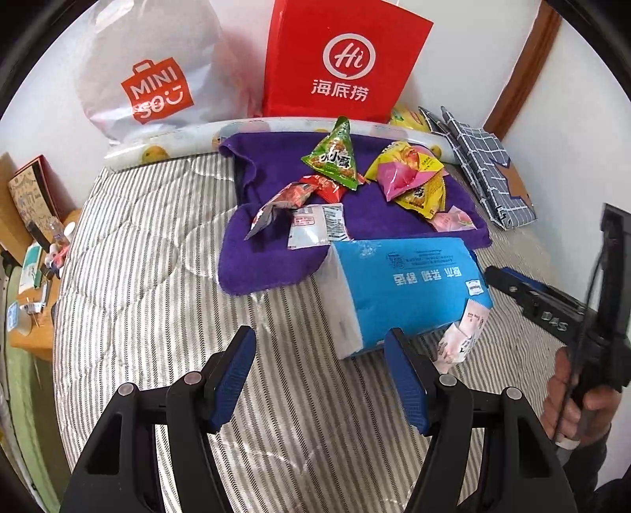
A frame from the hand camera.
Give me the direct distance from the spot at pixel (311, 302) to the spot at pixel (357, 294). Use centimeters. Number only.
6.5
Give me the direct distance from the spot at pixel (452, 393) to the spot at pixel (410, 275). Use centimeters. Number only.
12.8
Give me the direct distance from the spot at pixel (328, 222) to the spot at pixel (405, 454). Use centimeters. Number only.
24.1
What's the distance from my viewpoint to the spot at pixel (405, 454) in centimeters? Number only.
16.1
